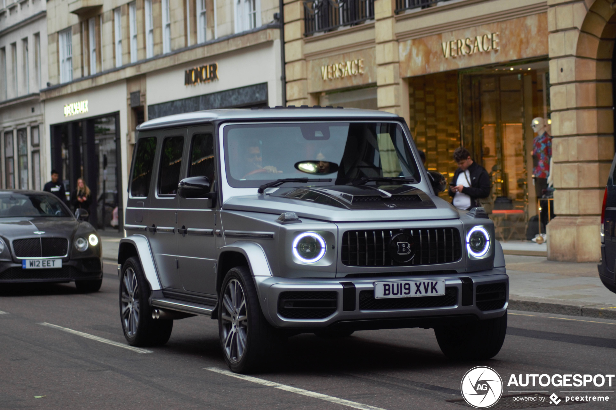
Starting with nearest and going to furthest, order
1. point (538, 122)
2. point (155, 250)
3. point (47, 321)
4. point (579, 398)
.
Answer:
point (579, 398), point (155, 250), point (47, 321), point (538, 122)

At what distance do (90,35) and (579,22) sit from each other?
23840 mm

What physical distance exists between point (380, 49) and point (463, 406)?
52.8ft

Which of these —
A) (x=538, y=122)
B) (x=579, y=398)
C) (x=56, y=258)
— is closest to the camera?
(x=579, y=398)

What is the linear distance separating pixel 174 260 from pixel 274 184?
1.26 meters

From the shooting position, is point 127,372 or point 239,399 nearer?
point 239,399

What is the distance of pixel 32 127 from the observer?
1670 inches

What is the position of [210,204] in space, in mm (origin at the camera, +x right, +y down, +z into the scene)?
(-753, -2, 7848)

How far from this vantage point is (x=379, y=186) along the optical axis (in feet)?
25.3

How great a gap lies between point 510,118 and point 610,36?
322 centimetres

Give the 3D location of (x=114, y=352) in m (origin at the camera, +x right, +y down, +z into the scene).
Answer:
(-1.65, 1.27, 8.66)

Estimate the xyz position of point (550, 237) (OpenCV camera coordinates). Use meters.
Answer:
(4.15, 0.56, 17.34)

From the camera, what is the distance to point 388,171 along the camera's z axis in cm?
808

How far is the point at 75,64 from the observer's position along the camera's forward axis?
37.8 meters

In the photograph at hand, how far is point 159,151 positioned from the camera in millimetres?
9070

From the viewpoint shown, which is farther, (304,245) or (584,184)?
(584,184)

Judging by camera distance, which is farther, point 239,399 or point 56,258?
point 56,258

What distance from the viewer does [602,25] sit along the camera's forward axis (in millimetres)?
16719

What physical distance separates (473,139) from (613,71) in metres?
3.92

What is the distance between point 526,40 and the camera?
17828mm

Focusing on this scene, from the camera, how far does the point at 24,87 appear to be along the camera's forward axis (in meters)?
43.2

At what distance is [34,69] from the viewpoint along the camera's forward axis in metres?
41.9

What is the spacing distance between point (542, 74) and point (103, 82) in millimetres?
20348
